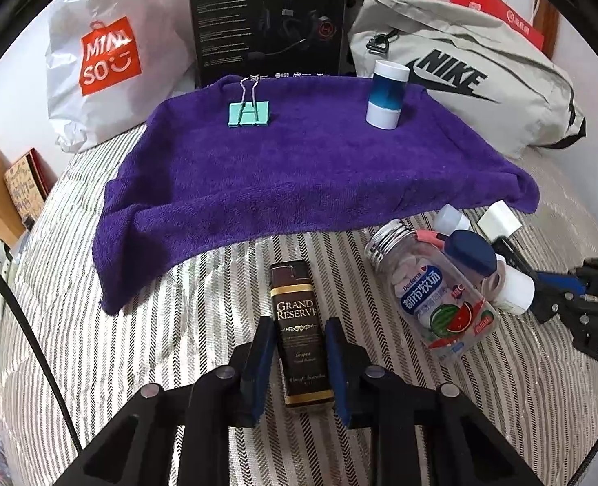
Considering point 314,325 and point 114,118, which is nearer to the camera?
point 314,325

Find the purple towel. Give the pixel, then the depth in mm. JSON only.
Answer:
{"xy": [302, 169], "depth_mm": 189}

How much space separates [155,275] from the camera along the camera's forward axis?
0.136 meters

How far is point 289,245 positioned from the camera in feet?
0.500

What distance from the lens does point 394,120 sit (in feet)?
0.754

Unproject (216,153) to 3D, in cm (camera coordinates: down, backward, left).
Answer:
(-8.0, -20.3, 7.2)

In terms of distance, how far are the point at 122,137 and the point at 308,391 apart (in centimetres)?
36.0

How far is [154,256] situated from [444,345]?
6.49 inches

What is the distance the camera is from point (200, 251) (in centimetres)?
14.6

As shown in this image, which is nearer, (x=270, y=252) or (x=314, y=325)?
(x=314, y=325)

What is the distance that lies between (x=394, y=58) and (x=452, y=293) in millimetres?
336

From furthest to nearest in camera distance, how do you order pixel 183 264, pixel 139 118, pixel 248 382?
pixel 139 118
pixel 183 264
pixel 248 382

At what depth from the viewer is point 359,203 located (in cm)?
14.2

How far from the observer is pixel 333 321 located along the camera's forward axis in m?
0.107

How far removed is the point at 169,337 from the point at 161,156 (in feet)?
0.513

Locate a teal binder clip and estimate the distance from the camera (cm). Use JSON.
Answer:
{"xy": [248, 114], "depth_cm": 22.7}

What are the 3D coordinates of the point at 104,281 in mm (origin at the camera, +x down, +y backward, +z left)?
(18, -99, 99)

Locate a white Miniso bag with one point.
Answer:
[107,59]

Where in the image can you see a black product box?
(268, 22)

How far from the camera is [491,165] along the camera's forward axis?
180 millimetres

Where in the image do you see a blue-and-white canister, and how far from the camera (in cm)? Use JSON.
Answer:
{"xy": [386, 96], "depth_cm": 20.7}

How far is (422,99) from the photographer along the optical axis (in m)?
0.254

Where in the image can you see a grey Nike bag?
(466, 72)
